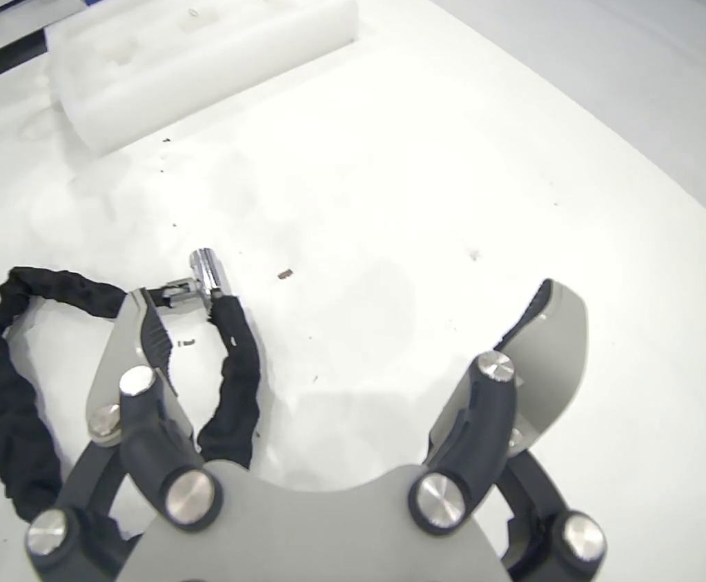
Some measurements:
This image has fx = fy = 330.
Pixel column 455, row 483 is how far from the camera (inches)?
Roughly 2.7 inches.

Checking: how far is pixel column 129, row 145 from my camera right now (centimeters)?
Roughly 29.1 centimeters from the viewpoint.

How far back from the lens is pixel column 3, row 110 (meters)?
I'd say 0.320 meters.

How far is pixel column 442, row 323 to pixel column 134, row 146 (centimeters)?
Around 31.9 centimeters.

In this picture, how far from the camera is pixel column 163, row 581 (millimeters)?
Estimated at 48 millimeters.

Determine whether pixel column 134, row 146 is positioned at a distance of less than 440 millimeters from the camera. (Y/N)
Y.

